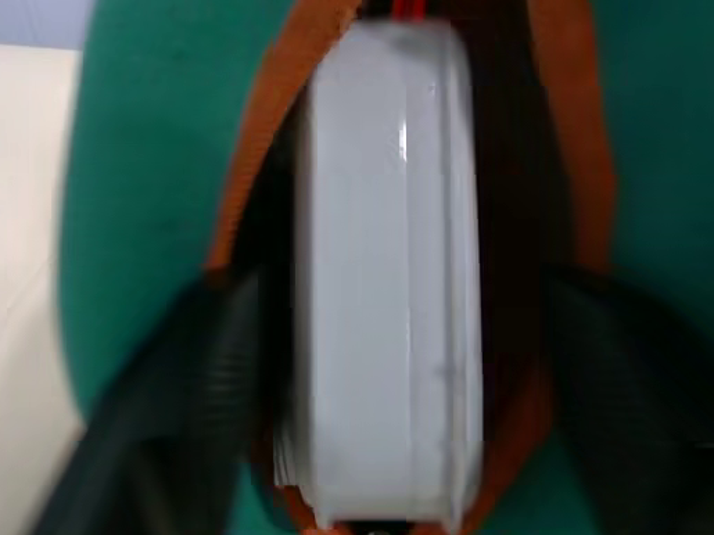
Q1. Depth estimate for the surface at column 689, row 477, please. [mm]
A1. 63 millimeters

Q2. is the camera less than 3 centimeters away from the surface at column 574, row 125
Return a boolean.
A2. false

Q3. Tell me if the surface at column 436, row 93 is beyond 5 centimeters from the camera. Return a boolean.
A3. true

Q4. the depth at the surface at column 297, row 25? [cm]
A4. 7.5 centimeters

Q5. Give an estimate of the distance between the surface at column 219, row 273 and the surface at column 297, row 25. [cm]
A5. 3.9 centimeters

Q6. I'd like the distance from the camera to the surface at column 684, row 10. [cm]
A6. 7.1 centimeters

